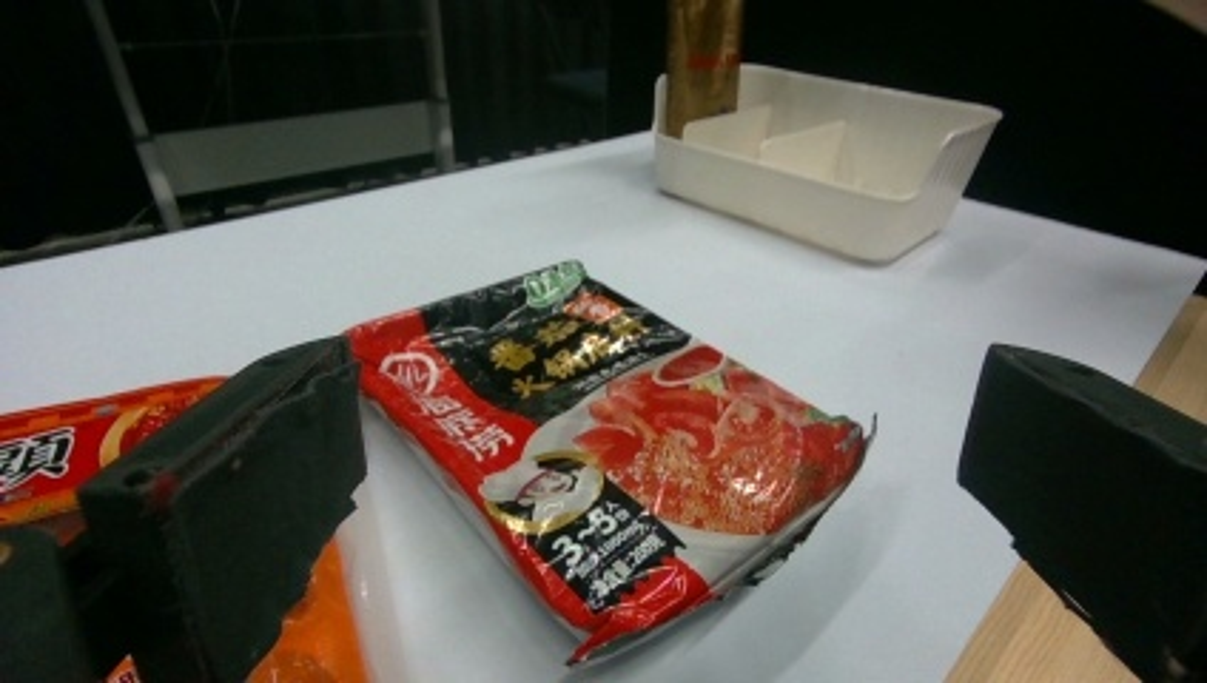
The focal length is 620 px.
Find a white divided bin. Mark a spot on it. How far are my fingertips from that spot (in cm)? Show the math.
Where the fingertips would meet: pixel (656, 383), depth ≈ 11.4 cm
White divided bin: pixel (835, 163), depth ≈ 53.1 cm
Forward = object depth - fingertip depth = 53.1 - 11.4 = 41.7 cm
Right of the fingertips ≈ 19.0 cm
Down from the fingertips ≈ -16.2 cm
Total distance = sqrt(forward^2 + right^2 + down^2) = sqrt(41.7^2 + 19.0^2 + (-16.2)^2) = 48.6 cm
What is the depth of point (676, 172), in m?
0.507
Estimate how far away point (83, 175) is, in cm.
174.0
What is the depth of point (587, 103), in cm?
176.7
